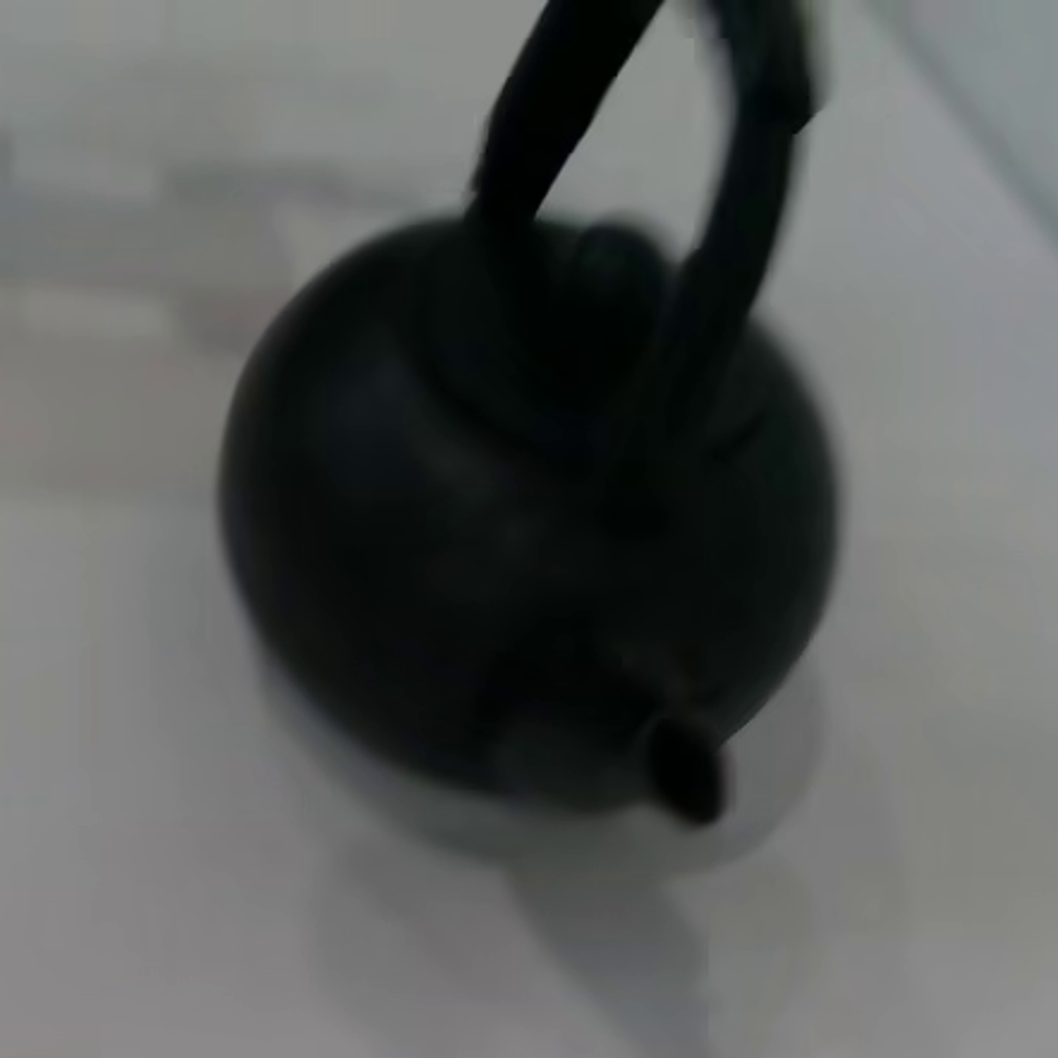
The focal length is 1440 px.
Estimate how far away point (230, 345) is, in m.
0.413
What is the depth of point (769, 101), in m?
0.229
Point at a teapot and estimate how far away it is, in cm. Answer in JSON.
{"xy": [475, 551], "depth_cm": 26.6}
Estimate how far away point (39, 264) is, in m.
0.418
